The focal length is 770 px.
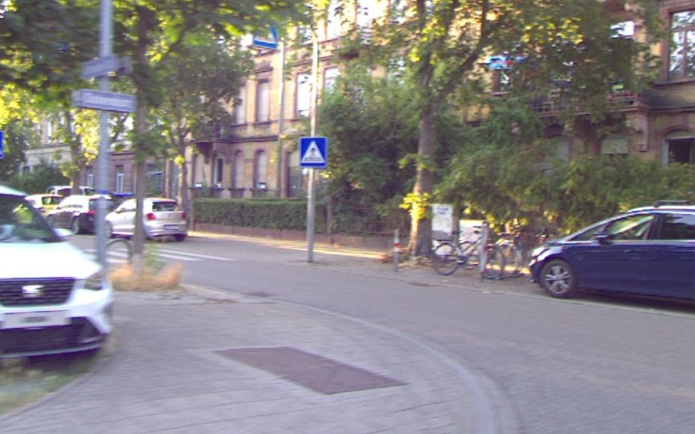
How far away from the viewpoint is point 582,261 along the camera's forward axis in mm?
13989

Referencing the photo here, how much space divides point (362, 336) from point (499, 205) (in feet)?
43.4

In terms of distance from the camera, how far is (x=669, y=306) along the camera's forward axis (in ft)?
42.0

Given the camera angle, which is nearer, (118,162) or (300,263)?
(300,263)

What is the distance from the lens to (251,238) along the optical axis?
82.3ft

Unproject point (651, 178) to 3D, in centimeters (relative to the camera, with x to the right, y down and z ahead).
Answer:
(693, -86, 1871)

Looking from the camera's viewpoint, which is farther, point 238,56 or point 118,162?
point 118,162

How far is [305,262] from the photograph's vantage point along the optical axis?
60.9 ft

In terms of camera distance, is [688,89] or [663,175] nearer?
[663,175]

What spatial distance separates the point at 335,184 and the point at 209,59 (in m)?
5.84

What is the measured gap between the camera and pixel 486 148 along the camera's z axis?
885 inches

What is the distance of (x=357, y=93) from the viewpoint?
25.6 m

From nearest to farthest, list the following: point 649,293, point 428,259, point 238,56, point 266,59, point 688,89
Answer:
point 649,293, point 428,259, point 688,89, point 238,56, point 266,59

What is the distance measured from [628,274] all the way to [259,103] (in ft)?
98.5

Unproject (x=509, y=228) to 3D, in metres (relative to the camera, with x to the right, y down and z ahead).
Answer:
(4.24, 0.30, 21.12)

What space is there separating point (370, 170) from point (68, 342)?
63.0 ft

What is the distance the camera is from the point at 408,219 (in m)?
19.9

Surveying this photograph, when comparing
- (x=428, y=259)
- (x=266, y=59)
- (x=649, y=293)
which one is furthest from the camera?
(x=266, y=59)

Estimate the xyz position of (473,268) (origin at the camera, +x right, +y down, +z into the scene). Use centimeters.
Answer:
(268, 108, 1716)

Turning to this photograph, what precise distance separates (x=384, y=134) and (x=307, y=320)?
1757cm

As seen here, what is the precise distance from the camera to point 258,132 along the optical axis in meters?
40.7

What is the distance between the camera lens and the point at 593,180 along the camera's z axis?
63.3 ft

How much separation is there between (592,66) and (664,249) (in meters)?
6.53
